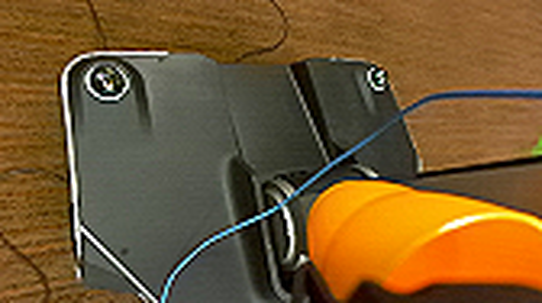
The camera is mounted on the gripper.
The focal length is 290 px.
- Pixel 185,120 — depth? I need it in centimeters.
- 44.9 centimeters
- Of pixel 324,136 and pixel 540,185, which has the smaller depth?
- pixel 540,185
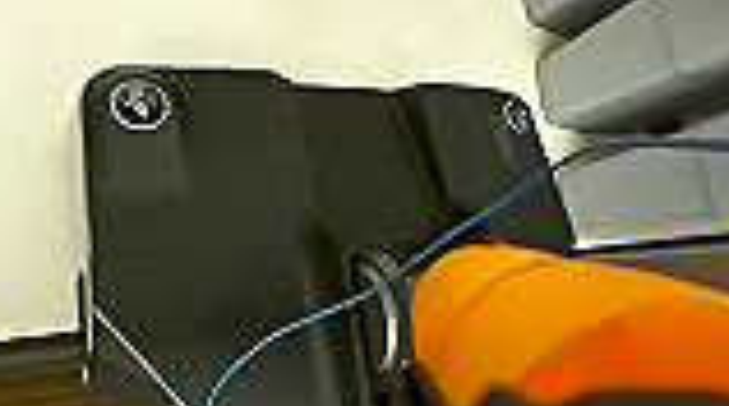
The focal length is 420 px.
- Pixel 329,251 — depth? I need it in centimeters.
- 42.0 centimeters
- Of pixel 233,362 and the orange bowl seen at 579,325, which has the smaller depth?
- the orange bowl seen at 579,325
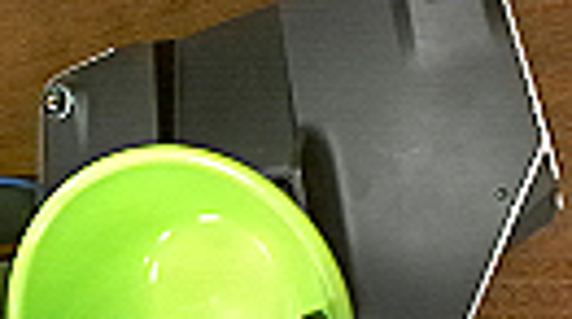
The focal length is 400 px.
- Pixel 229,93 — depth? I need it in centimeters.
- 52.4 centimeters
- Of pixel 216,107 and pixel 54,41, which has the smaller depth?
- pixel 216,107
